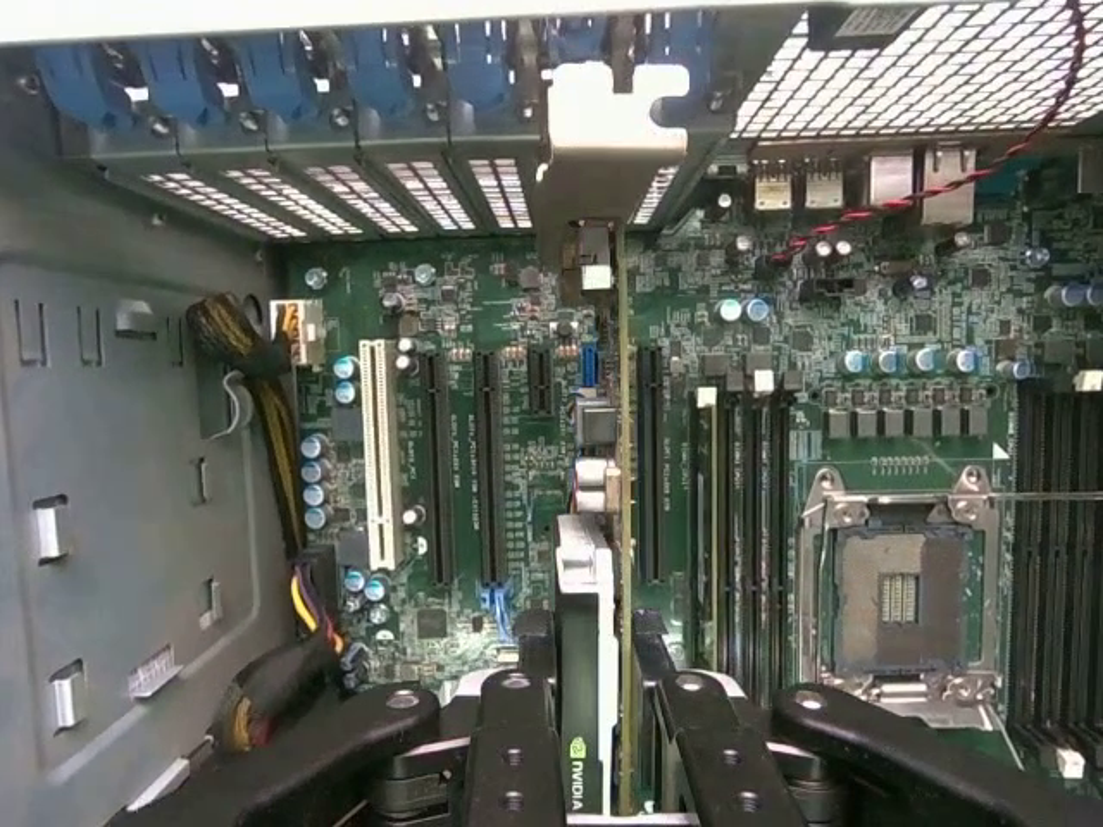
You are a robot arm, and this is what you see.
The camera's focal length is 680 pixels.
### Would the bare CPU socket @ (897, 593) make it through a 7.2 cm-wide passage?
yes

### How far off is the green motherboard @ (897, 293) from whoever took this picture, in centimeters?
25.4

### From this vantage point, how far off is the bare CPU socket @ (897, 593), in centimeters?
26.2

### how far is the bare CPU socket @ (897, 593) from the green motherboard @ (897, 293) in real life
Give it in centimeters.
11.6

